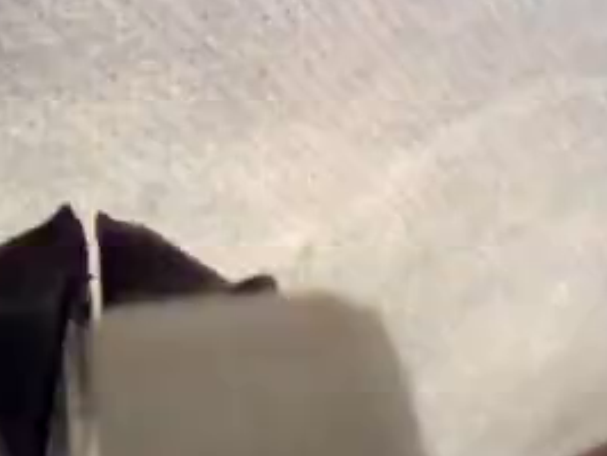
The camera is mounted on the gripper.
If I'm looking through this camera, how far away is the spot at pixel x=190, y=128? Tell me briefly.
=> Somewhere near 101 mm.
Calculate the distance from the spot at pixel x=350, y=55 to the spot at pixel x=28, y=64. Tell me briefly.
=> About 33 mm apart.
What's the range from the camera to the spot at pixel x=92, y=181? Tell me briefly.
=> Somewhere near 96 mm.
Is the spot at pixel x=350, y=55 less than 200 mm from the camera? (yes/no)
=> Yes
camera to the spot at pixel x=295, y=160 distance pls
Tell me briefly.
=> I'd estimate 111 mm.
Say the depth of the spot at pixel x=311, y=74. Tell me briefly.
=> I'd estimate 108 mm.
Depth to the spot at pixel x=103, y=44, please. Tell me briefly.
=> Maybe 92 mm.
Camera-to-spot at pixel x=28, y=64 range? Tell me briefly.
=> It's roughly 88 mm from the lens.
